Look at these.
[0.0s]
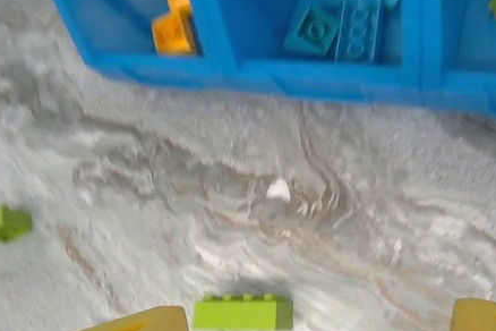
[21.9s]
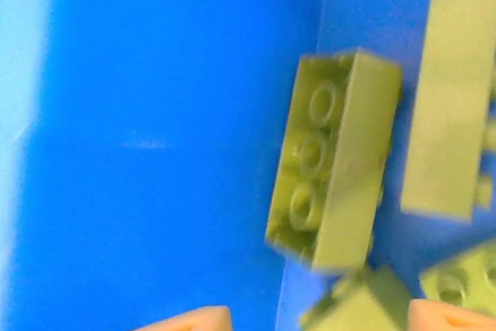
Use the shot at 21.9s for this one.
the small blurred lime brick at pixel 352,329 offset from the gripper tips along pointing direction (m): 0.025
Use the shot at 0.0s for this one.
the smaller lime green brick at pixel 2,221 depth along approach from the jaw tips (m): 0.271
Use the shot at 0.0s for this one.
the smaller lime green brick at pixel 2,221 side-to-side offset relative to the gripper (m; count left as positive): 0.287
